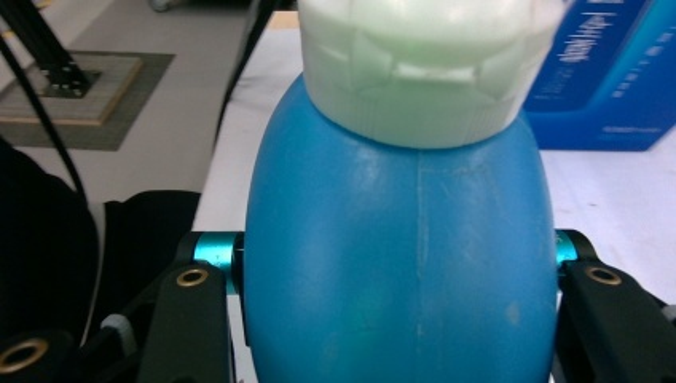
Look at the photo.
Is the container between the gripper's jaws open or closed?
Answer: Closed
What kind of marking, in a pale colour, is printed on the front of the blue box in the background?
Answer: Text
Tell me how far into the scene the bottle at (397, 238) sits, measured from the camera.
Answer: 6.1 centimeters.
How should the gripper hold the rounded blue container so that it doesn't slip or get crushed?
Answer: Grip it evenly on both sides with gentle, steady pressure.
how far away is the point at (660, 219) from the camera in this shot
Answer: 26.3 centimeters.
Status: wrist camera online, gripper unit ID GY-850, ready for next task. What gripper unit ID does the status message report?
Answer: GY-850
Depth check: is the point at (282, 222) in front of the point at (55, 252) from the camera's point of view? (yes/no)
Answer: Yes.
